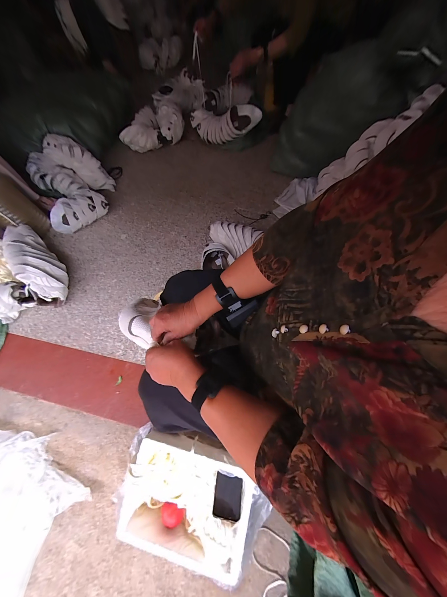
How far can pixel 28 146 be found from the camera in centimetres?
130.0

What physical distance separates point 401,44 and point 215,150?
0.87 m

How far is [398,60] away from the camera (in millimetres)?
616

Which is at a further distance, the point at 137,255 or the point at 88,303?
the point at 137,255

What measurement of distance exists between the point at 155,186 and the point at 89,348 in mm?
993

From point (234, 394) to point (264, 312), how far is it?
158mm

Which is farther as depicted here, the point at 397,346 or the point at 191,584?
the point at 191,584

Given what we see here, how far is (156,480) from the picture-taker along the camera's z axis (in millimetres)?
609

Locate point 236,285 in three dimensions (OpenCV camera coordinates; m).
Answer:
(0.023, -0.024, 0.361)

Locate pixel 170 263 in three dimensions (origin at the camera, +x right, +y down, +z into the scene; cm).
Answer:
(-26.9, -17.7, 104.0)

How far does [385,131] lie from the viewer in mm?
628

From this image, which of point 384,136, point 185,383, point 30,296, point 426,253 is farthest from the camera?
point 30,296

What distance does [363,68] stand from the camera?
0.66 meters

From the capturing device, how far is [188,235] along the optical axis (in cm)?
109.4

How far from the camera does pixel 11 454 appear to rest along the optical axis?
74.4cm

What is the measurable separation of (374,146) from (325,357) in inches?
31.61

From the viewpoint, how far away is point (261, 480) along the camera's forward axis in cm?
23.2

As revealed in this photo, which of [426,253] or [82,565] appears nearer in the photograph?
[426,253]

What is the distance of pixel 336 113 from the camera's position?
0.66 meters

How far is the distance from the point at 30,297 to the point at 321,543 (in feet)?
4.15

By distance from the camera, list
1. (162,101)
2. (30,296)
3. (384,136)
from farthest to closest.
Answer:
(162,101), (30,296), (384,136)

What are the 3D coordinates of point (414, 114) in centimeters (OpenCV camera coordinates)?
(57.7, -55.6, 61.6)

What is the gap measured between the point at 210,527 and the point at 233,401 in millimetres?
548
